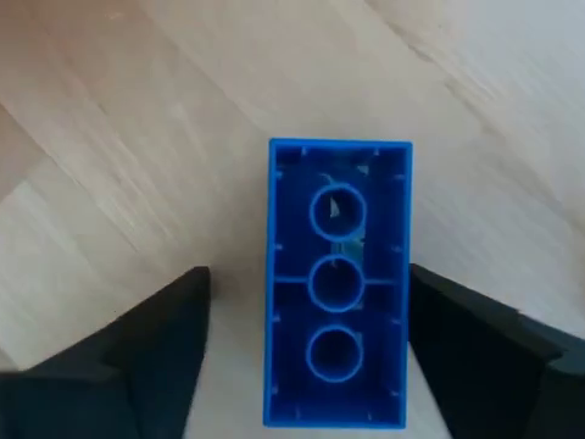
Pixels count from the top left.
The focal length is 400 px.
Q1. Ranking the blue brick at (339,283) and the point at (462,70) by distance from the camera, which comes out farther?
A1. the point at (462,70)

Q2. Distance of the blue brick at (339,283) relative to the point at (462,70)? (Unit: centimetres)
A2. 7.1 cm

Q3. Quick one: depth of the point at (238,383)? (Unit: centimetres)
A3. 10.9 cm

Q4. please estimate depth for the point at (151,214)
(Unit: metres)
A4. 0.106 m

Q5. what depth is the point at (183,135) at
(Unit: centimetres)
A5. 10.7 cm

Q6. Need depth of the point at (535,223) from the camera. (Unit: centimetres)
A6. 11.4 cm

